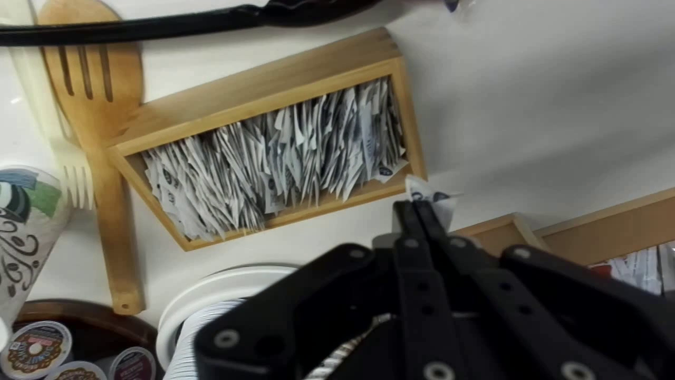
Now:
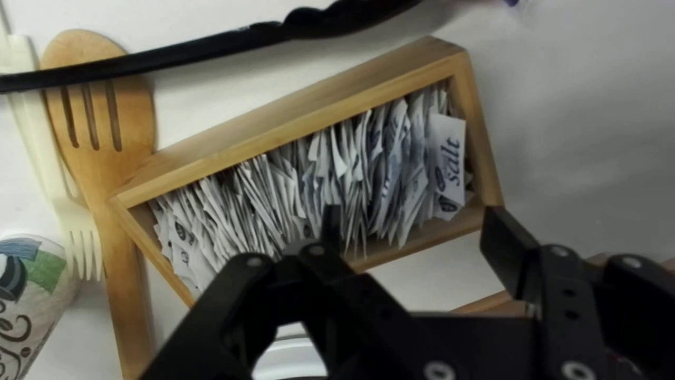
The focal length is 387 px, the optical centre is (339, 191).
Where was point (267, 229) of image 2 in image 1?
[239, 181]
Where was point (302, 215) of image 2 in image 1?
[268, 172]
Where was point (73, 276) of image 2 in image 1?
[67, 204]
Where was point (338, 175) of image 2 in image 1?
[298, 143]
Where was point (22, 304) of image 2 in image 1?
[30, 226]
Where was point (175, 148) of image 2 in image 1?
[162, 104]
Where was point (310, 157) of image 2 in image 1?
[276, 126]
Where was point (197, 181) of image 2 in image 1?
[183, 139]
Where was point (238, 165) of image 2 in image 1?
[217, 129]
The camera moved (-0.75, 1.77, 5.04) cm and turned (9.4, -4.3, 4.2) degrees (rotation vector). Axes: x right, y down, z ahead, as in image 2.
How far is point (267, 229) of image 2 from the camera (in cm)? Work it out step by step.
Match in image 1: (239, 181)
Lens distortion: small
Without the rotation = (239, 181) rotated by (-9.4, 4.3, -4.2) degrees = (270, 251)
Shift in y = 251 - 229 = 22 px
Pixels from centre = 251 - 191 = 60 px
Depth = (focal length * move down - pixels from centre * move ahead) / shift = (387 * 1.77 - 60 * 5.04) / 22 = (684.99 - 302.4) / 22 = 382.59 / 22 = 17.4 cm
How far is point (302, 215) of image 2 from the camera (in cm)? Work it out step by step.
Match in image 1: (268, 172)
Lens distortion: small
Without the rotation = (268, 172) rotated by (-9.4, 4.3, -4.2) degrees = (298, 240)
Shift in y = 240 - 215 = 25 px
Pixels from centre = 240 - 191 = 49 px
Depth = (focal length * move down - pixels from centre * move ahead) / shift = (387 * 1.77 - 49 * 5.04) / 25 = (684.99 - 246.96) / 25 = 438.03 / 25 = 17.5 cm
